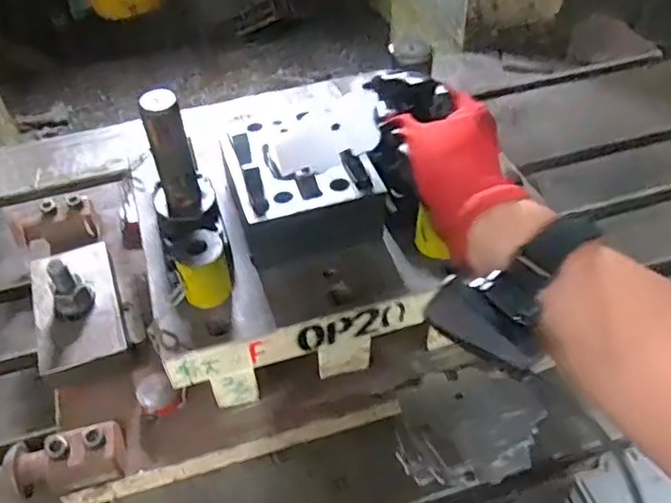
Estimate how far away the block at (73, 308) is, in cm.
57.4
